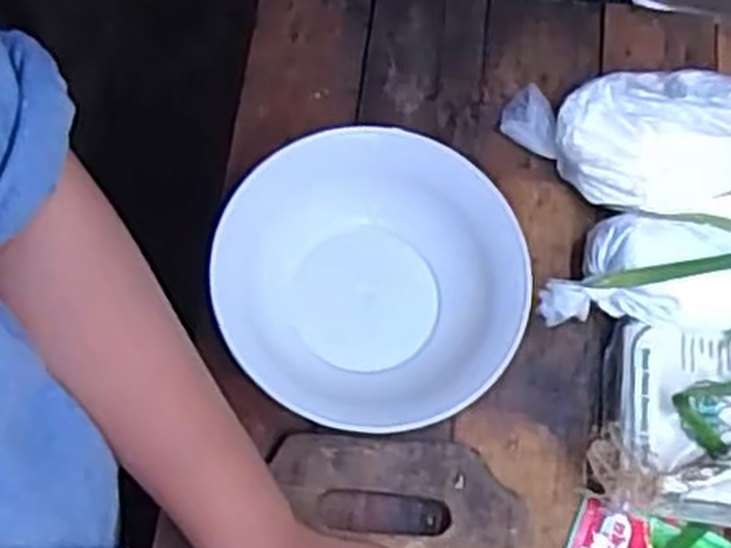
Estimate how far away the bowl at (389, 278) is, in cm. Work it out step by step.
Edges: (207, 278), (532, 278)
True size ≈ 20.4 cm
Size in pixels = 532 − 207 = 325 px
Focal length ≈ 980 px
Depth = focal length × true size ÷ size in pixels = 980 × 20.4 ÷ 325 = 61.5 cm
